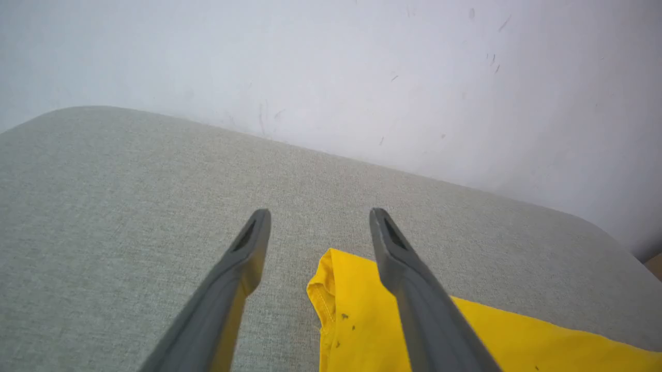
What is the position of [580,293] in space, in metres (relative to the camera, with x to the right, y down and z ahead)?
(0.303, 0.138, 0.293)

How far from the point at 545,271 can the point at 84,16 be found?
829 millimetres

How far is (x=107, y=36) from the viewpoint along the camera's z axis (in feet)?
1.493

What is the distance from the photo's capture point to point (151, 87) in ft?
1.692

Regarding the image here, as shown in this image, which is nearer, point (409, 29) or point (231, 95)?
point (409, 29)

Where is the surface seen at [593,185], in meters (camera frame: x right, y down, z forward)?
(0.688, 0.015, 0.635)

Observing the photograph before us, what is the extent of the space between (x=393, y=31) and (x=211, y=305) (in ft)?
1.626

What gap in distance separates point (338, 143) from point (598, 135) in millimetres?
589

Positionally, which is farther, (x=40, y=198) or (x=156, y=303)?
(x=40, y=198)

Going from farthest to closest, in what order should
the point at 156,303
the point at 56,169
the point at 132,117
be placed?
the point at 132,117 → the point at 56,169 → the point at 156,303

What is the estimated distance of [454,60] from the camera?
0.467m

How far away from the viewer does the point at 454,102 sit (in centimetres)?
51.5

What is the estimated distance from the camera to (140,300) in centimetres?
17.7

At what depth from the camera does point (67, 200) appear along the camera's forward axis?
227 millimetres

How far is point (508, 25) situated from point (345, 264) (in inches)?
19.64

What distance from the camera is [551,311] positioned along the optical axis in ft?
0.848

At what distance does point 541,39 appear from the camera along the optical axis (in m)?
0.439

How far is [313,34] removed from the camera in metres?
0.448

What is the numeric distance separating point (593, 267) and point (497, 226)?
14.7 cm

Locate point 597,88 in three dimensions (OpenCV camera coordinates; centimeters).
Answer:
(54.2, -18.4, 48.8)

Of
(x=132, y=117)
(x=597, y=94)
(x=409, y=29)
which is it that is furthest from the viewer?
(x=597, y=94)

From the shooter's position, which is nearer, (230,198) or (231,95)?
(230,198)
